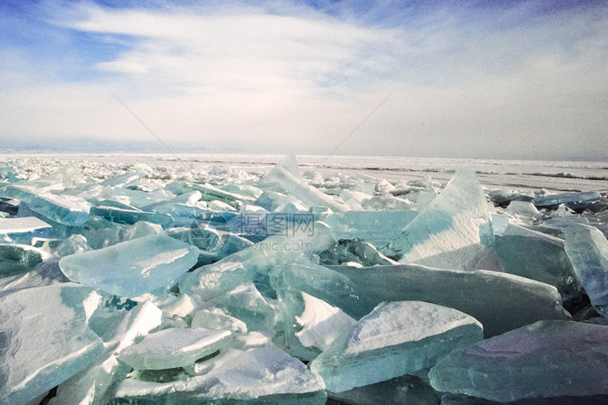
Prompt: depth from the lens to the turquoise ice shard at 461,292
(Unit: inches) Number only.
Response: 64.7

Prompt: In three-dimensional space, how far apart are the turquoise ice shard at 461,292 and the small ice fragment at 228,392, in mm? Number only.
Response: 970

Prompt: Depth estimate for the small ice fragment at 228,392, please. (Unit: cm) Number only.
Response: 123.6

